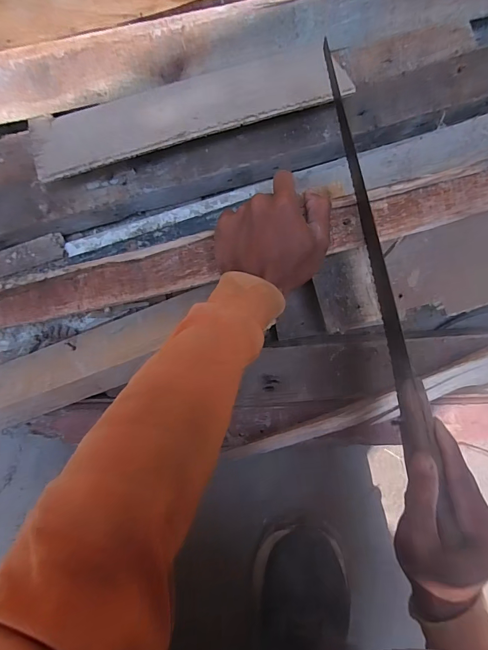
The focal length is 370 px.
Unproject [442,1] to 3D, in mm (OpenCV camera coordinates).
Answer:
(227, -371, 406)

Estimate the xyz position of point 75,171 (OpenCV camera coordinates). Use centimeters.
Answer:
(-16.7, -15.4, 37.4)

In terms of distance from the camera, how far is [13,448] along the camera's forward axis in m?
0.490

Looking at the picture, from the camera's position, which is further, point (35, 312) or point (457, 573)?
point (35, 312)

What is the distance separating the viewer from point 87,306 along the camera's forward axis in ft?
1.296

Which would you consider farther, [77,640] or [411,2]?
[411,2]

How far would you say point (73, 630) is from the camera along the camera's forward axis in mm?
151

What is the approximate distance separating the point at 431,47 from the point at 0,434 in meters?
0.703

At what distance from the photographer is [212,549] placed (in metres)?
0.426

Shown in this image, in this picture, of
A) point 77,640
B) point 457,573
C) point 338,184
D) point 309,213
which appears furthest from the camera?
point 338,184

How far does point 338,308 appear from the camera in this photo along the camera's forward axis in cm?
39.2

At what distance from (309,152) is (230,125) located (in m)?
0.095

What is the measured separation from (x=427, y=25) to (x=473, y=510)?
516 millimetres

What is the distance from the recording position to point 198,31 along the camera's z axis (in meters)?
0.394

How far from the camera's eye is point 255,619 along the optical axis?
409 mm

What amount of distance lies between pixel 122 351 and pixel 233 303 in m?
0.160

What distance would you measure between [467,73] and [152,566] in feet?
1.770

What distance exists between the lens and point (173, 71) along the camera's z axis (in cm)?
41.9

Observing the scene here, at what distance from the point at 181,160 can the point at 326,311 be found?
233 millimetres

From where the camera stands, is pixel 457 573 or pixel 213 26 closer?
pixel 457 573

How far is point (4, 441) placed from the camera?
0.485 m

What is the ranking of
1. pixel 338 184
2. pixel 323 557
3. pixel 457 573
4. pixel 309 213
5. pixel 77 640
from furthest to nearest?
pixel 323 557, pixel 338 184, pixel 309 213, pixel 457 573, pixel 77 640

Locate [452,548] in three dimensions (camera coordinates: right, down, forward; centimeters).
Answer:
(15.3, 16.3, 26.6)
